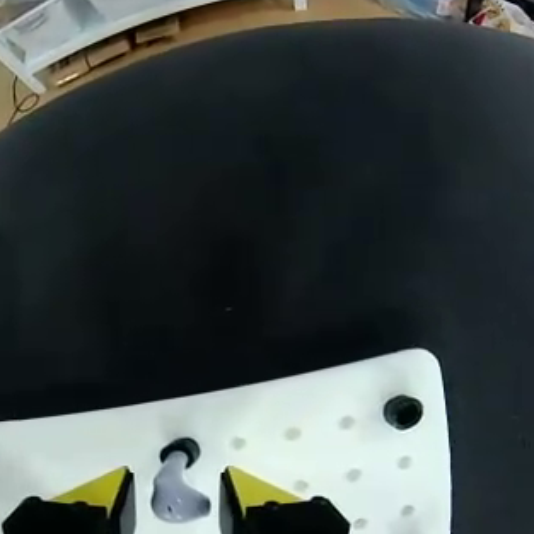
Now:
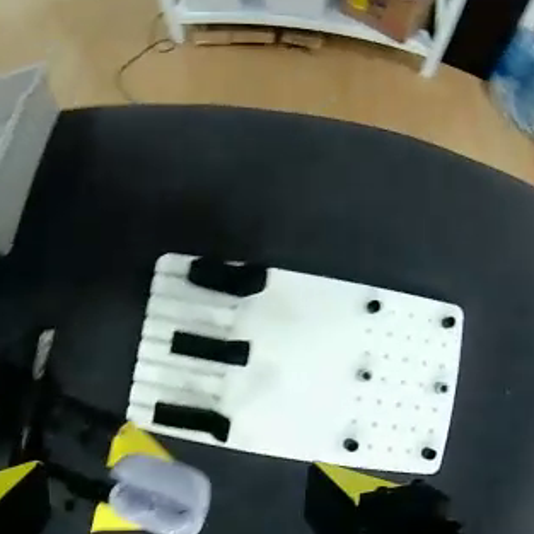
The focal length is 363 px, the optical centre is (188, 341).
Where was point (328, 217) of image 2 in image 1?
[58, 276]
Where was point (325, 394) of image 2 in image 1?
out of view
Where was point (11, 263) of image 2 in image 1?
out of view
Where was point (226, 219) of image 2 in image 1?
out of view
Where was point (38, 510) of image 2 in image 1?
on the gripper
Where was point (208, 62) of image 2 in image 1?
hidden
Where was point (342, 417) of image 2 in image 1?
out of view
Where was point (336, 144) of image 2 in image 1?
[62, 129]
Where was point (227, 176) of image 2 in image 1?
out of view
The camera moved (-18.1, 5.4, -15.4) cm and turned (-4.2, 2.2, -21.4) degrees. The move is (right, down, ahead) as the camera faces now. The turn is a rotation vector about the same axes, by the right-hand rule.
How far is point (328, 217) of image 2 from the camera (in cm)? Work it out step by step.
Match in image 1: (58, 276)
Lens distortion: too large to triangulate
Estimated depth ≈ 30.9 cm
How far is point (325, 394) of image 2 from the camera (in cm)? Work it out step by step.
Match in image 1: out of view, so can't triangulate
Estimated depth ≈ 28.9 cm
